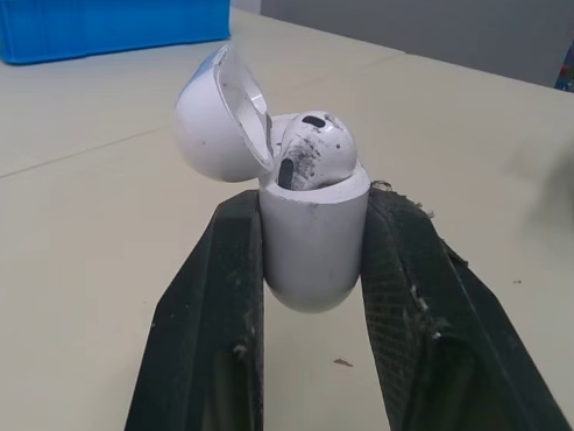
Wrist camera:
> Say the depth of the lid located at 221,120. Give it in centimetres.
Maybe 7.5 centimetres.
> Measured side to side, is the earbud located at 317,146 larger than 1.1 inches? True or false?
False
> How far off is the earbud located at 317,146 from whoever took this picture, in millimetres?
It's roughly 77 millimetres from the lens.
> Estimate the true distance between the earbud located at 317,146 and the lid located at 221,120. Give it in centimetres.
About 1.6 centimetres.
